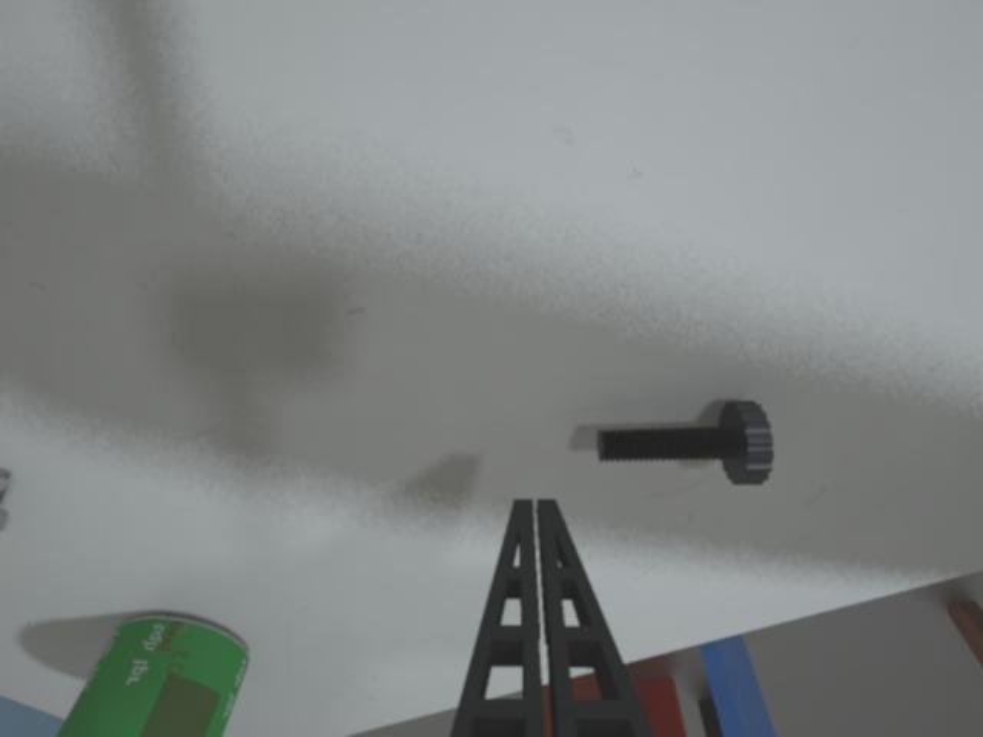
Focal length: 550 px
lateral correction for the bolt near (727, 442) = 6.7 centimetres right
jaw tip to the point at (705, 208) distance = 9.6 centimetres
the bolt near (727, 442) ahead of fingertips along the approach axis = 3.5 centimetres
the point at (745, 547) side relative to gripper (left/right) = right
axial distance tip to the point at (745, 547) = 5.5 centimetres
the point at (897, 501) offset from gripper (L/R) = 15.6 centimetres right
